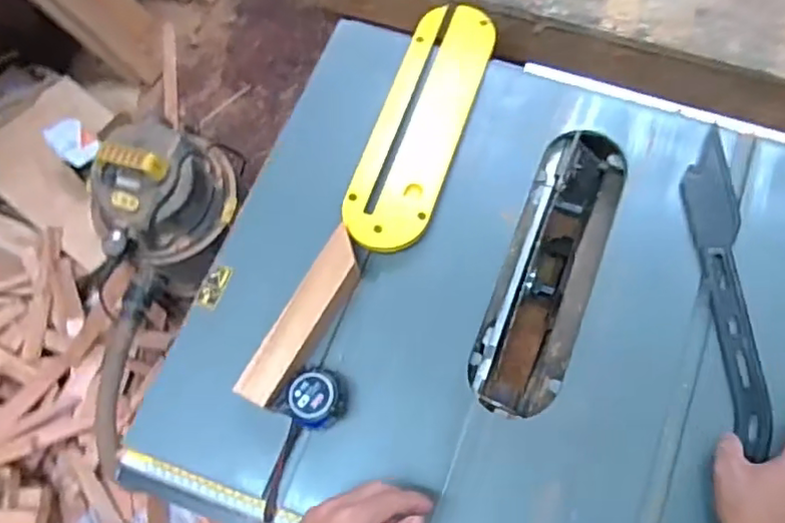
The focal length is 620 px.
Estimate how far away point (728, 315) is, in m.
0.66
